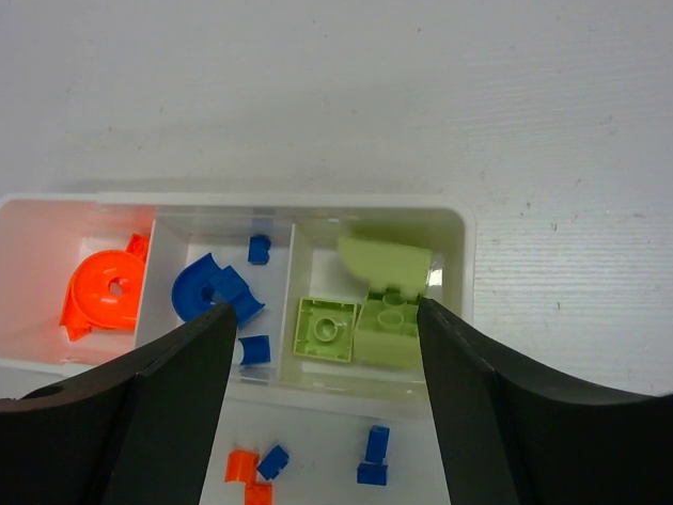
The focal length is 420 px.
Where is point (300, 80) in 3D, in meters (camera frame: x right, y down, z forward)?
(-0.025, -0.119, 0.292)

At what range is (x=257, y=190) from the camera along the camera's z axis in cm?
28.2

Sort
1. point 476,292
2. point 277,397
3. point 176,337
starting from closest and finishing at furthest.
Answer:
point 176,337 < point 277,397 < point 476,292

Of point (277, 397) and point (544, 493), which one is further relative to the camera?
point (277, 397)

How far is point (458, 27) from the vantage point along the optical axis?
0.274 m

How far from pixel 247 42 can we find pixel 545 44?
20.3cm

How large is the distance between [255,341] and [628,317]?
0.204m

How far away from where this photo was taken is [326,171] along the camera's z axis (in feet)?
0.897

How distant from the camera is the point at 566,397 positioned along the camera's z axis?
2.47 inches

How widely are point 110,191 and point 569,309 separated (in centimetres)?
31.2

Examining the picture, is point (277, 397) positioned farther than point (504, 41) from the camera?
No

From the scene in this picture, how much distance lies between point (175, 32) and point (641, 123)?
1.072ft

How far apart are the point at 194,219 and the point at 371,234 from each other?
101 mm

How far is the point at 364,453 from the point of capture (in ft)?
0.761

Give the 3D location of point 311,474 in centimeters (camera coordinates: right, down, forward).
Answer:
(-1.4, 12.5, 23.6)

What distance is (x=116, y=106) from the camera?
32.5 cm

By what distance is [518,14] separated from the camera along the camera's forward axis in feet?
0.875

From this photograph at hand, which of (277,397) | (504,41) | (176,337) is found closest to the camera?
(176,337)

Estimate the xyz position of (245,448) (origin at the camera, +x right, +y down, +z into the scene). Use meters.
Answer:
(-0.054, 0.116, 0.247)

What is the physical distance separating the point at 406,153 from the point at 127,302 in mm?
194

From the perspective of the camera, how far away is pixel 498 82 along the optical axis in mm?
260

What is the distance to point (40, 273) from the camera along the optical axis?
274 millimetres

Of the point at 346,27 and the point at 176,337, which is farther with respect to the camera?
the point at 346,27
